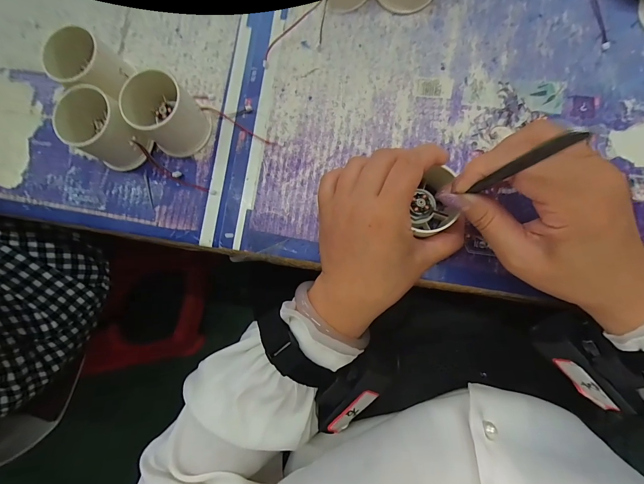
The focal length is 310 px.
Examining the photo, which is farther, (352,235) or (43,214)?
(43,214)

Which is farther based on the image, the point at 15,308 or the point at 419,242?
the point at 15,308

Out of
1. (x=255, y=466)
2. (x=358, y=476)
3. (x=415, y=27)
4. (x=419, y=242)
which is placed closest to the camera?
(x=358, y=476)

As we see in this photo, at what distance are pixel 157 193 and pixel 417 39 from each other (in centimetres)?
27.4

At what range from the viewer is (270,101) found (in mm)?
286

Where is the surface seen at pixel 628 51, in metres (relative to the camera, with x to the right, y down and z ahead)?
(0.253, -0.157, 0.258)

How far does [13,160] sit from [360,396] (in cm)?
39.1

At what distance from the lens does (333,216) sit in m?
0.23

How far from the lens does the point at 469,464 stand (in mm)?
180

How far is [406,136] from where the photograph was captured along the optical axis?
0.892ft

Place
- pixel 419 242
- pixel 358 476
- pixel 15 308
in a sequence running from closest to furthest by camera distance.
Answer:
1. pixel 358 476
2. pixel 419 242
3. pixel 15 308

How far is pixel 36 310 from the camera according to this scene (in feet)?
1.38

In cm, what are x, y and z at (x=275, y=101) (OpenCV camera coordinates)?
(-4.3, -13.0, 28.6)

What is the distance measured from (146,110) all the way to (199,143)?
0.158 feet

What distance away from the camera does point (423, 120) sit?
10.68 inches

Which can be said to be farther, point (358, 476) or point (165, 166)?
point (165, 166)

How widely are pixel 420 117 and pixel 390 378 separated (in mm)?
223

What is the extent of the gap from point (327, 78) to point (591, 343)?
28.8 centimetres

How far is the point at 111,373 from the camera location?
0.83 meters

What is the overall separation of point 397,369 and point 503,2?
12.90 inches

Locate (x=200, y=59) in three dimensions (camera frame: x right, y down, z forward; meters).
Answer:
(-0.116, -0.175, 0.297)

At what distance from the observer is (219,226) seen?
0.919ft

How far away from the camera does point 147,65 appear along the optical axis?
302 millimetres
